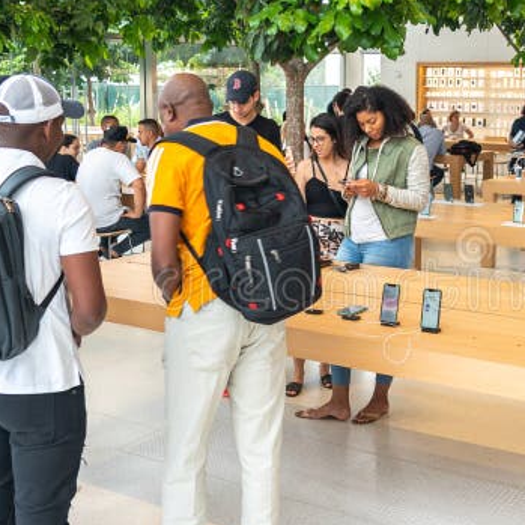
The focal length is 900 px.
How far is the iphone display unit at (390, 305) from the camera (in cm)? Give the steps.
Opposite edges: (391, 283), (388, 326)
True span ≈ 14.3 cm
Span in the image = √((391 − 388)² + (326 − 283)²) = 43 px
Depth = focal length × true span / span in the image = 900 × 14.3 / 43 = 299.3 cm
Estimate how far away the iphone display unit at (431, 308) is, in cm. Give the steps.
Opposite edges: (432, 288), (429, 333)
True span ≈ 14.6 cm
Span in the image = √((432 − 429)² + (333 − 288)²) = 45 px
Depth = focal length × true span / span in the image = 900 × 14.6 / 45 = 292.0 cm
